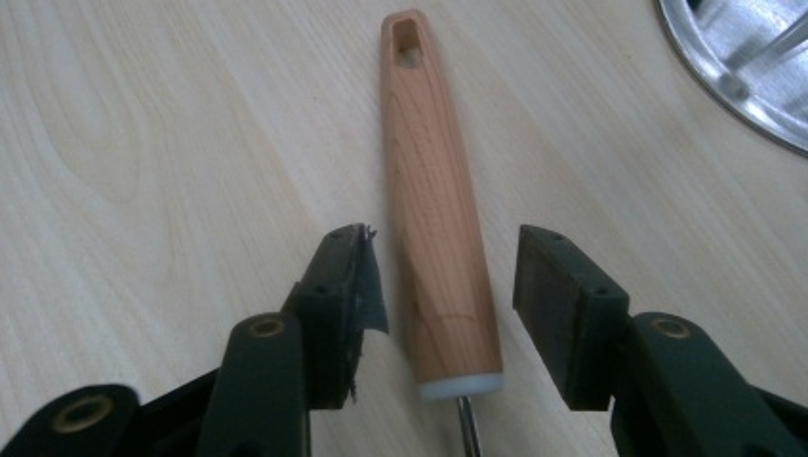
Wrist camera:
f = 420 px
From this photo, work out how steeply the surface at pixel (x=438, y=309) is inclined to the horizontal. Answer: Roughly 16°.
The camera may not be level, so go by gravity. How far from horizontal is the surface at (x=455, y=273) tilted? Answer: Roughly 8°.
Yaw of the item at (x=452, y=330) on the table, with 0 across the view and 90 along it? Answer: Roughly 84°.
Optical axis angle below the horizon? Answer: Roughly 74°.
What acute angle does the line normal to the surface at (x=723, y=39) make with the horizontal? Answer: Roughly 88°.
